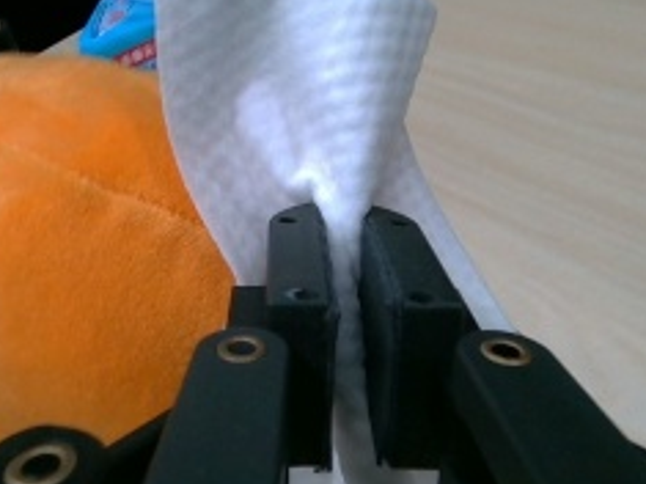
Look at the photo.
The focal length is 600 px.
[request] Depth to the spot at 391,353, please. Reply in plain English.
[reply] The depth of the spot at 391,353 is 0.078 m.
[request] What's the distance between the plush ball at 42,279 and the white wipe at 287,86? Reply in plain English.
[reply] The white wipe at 287,86 lies at a distance from the plush ball at 42,279 of about 0.061 m.
[request] How much distance separates the camera from the spot at 457,28? Reply in plain English.
[reply] The depth at the spot at 457,28 is 0.397 m.
[request] Which is farther out, the spot at 479,202 or the plush ball at 42,279? Reply in plain English.
[reply] Comparing how far the spot at 479,202 and the plush ball at 42,279 are from the camera, the farther is the spot at 479,202.
